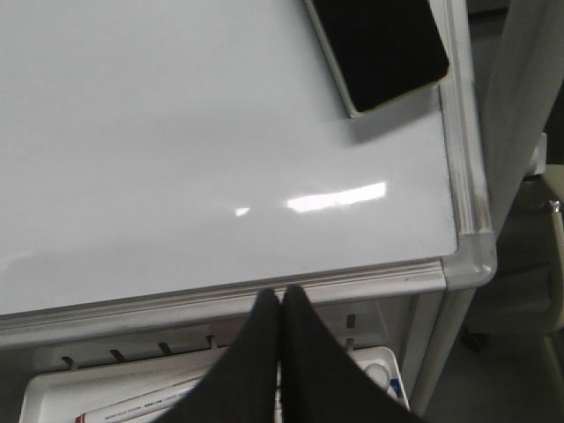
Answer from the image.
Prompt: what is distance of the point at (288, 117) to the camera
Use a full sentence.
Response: The distance from the camera to the point at (288, 117) is 248 mm.

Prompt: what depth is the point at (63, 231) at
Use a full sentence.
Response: The depth of the point at (63, 231) is 247 mm.

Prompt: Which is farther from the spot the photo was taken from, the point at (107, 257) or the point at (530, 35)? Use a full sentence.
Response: Of the point at (107, 257) and the point at (530, 35), the more remote from the camera is the point at (107, 257).

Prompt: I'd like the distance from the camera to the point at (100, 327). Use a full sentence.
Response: The point at (100, 327) is at a depth of 249 mm.

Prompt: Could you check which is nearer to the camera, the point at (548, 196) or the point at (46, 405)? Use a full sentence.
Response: Measured from the camera, the closer of the point at (548, 196) and the point at (46, 405) is the point at (46, 405).

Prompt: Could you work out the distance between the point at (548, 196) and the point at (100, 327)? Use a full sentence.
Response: The direct distance between the point at (548, 196) and the point at (100, 327) works out to 607 mm.

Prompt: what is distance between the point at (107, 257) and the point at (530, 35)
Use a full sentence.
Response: The straight-line distance between the point at (107, 257) and the point at (530, 35) is 244 mm.

